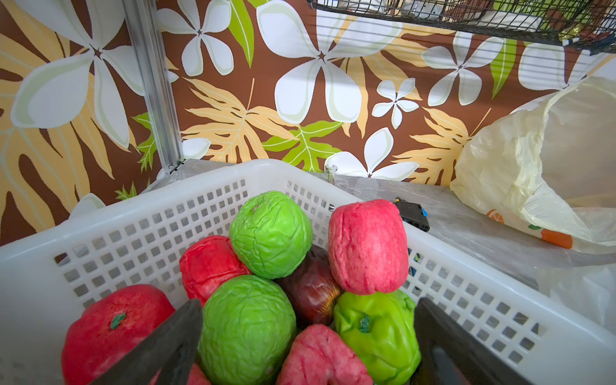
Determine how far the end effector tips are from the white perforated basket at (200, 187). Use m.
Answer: Roughly 0.170 m.
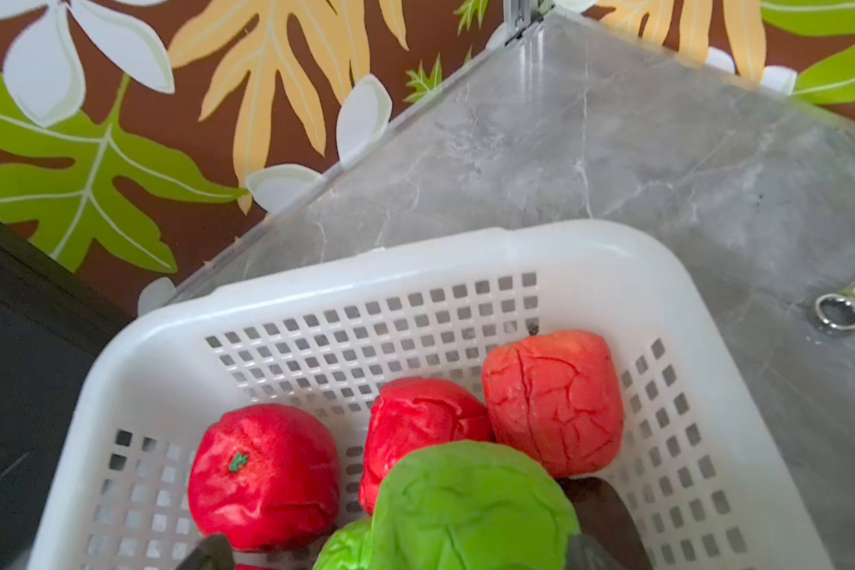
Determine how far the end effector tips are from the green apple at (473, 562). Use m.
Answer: Roughly 0.030 m.
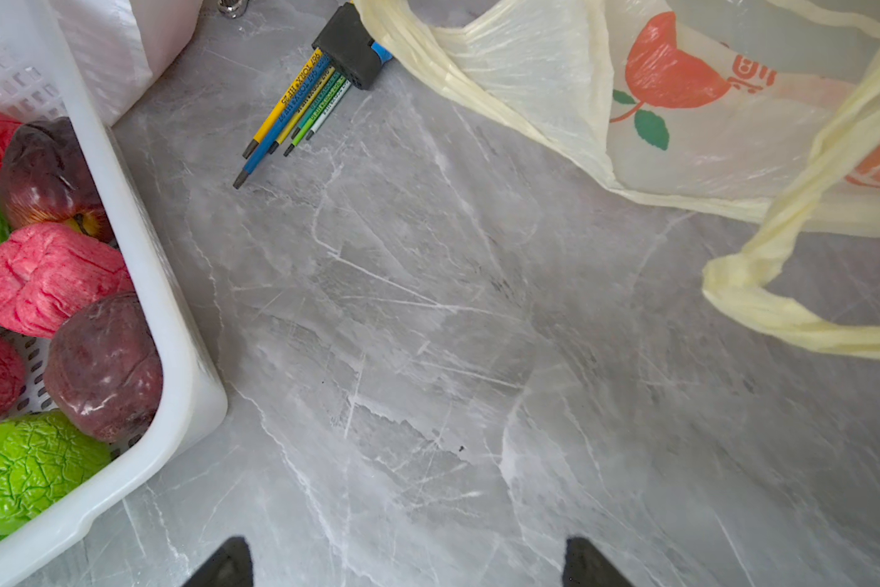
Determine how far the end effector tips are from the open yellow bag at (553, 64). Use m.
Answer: Roughly 0.203 m.
